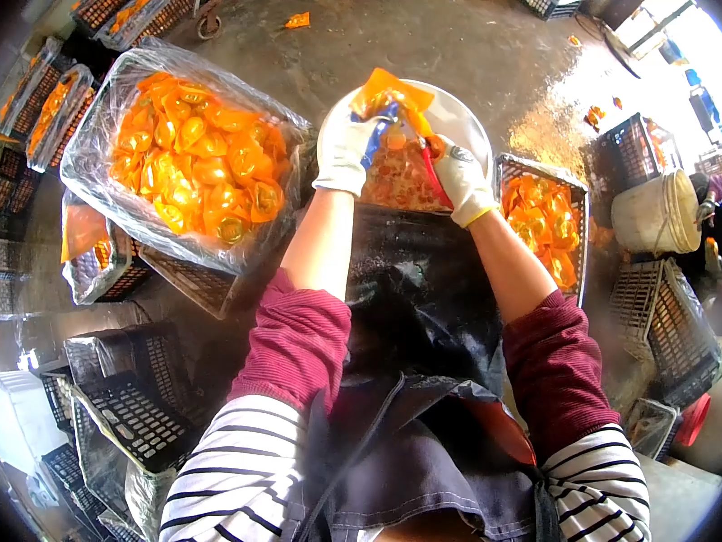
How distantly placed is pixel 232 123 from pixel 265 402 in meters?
0.482

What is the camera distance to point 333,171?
31.1cm

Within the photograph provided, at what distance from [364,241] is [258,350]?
19.1cm

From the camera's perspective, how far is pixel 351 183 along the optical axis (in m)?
0.324

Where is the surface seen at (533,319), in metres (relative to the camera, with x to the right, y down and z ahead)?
(0.174, 0.050, 0.240)

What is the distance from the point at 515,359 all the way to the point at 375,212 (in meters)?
0.244

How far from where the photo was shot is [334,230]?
0.306 m

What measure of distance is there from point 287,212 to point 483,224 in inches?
13.25

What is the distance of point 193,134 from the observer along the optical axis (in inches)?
16.58

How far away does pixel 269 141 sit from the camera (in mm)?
499

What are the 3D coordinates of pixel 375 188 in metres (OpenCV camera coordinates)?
(0.035, -0.201, 0.659)

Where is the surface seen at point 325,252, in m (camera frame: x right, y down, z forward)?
(-0.038, -0.020, 0.300)

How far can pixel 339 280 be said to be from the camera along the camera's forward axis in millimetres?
313

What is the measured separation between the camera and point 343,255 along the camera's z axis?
320 mm

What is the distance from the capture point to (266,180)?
478mm

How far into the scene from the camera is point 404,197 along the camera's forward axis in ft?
2.144
